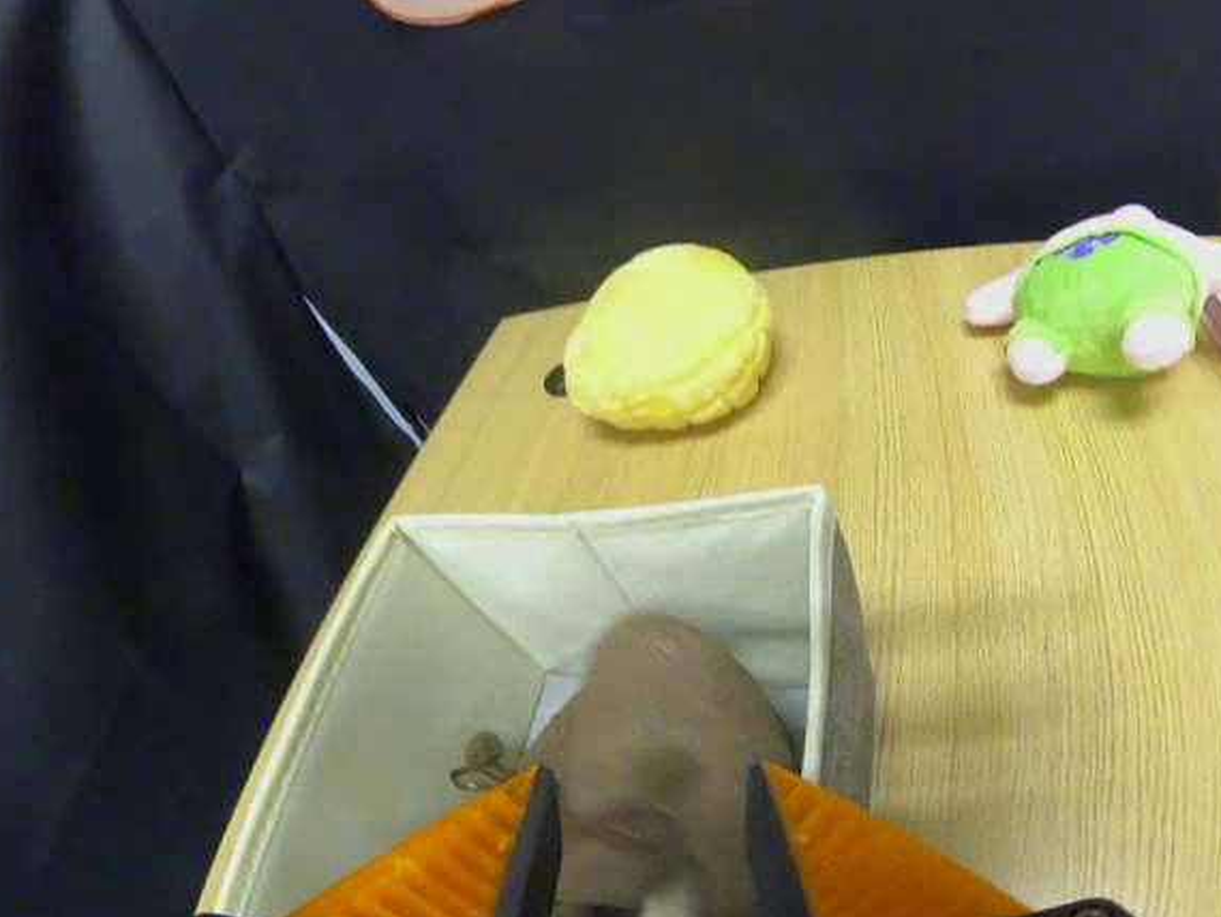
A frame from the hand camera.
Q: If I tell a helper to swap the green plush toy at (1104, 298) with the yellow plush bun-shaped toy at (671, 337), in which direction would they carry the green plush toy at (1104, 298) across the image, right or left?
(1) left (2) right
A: 1
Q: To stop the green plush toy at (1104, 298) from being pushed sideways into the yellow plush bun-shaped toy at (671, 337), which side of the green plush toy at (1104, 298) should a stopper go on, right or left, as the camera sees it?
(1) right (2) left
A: 2
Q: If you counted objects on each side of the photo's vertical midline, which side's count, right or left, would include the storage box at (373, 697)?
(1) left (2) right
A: 1
